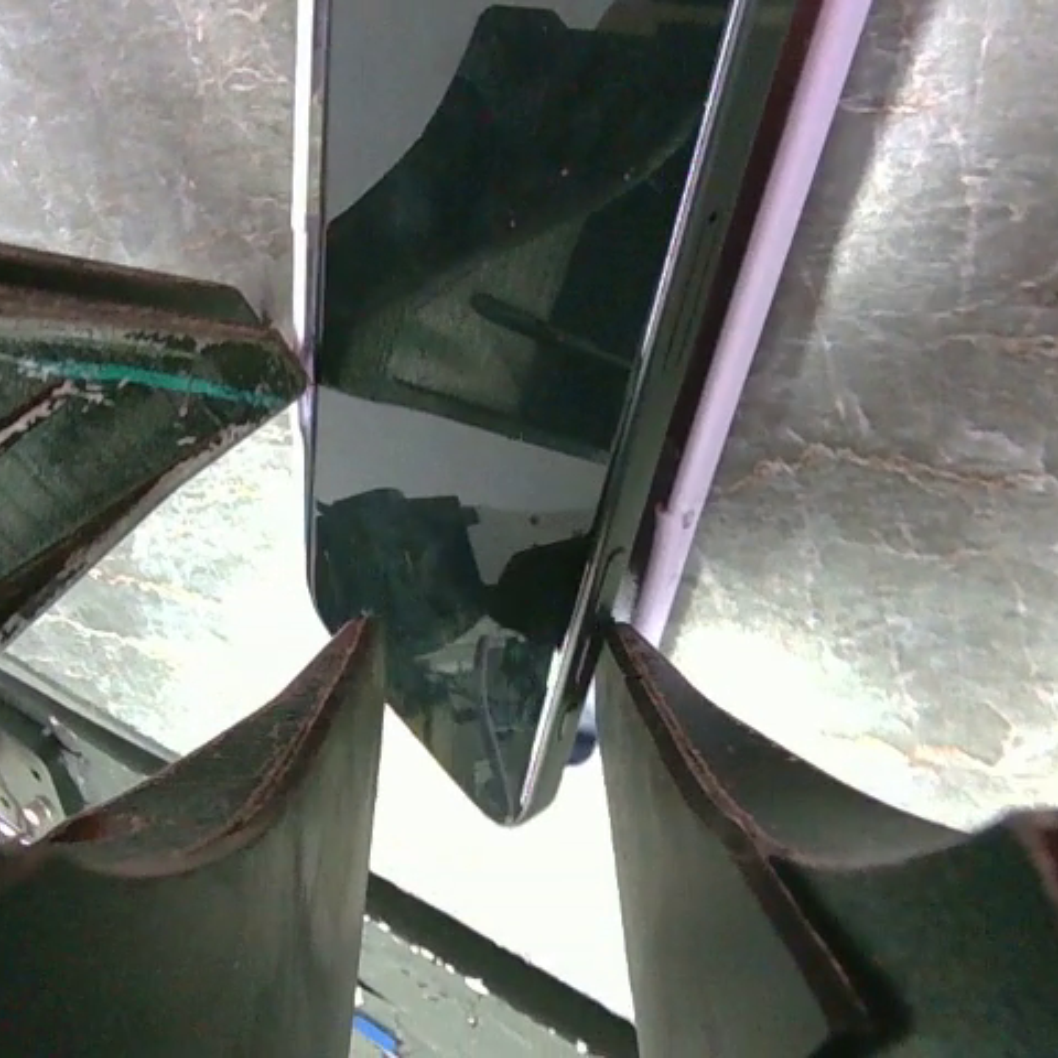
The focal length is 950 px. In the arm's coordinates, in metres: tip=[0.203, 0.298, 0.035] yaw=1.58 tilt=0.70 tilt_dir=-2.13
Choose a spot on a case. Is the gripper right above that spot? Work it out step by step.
Case: pixel (750, 289)
Where the gripper would land: (531, 607)
Gap right in the image ~ 0.025 m
Gap up in the image ~ 0.054 m
Image right, in the arm's axes = (cos(yaw), sin(yaw)) = (cos(1.58), sin(1.58)) = (-0.009, 1.000)
Image up, in the arm's axes = (-sin(yaw), cos(yaw)) = (-1.000, -0.009)
Move = gap right * image right + gap up * image up = 0.025 * (-0.009, 1.000) + 0.054 * (-1.000, -0.009) = (-0.054, 0.025) m
Goal = tip + move = (0.203, 0.298) + (-0.054, 0.025) = (0.149, 0.323) m
Distance to move = sqrt((-0.054)**2 + 0.025**2) = 0.060 m
Lined up (within 0.02 m)? 0.060 >= 0.02, so no
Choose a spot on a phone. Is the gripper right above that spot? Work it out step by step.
Phone: pixel (499, 265)
Where the gripper would land: (531, 607)
Gap right in the image ~ -0.010 m
Gap up in the image ~ 0.054 m
Image right, in the arm's axes = (cos(yaw), sin(yaw)) = (cos(1.58), sin(1.58)) = (-0.009, 1.000)
Image up, in the arm's axes = (-sin(yaw), cos(yaw)) = (-1.000, -0.009)
Move = gap right * image right + gap up * image up = -0.010 * (-0.009, 1.000) + 0.054 * (-1.000, -0.009) = (-0.054, -0.010) m
Goal = tip + move = (0.203, 0.298) + (-0.054, -0.010) = (0.149, 0.288) m
Distance to move = sqrt((-0.054)**2 + (-0.010)**2) = 0.055 m
Lined up (within 0.02 m)? 0.055 >= 0.02, so no
